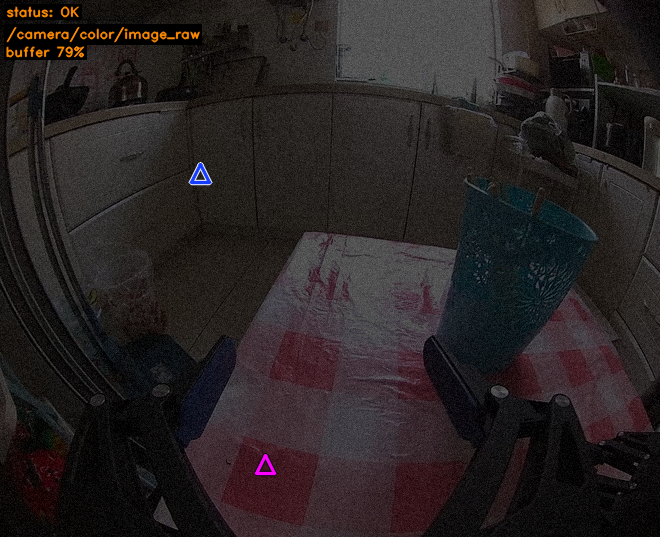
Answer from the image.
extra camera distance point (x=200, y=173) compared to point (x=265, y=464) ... 40.3 inches
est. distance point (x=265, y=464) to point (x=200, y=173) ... 53.6 inches
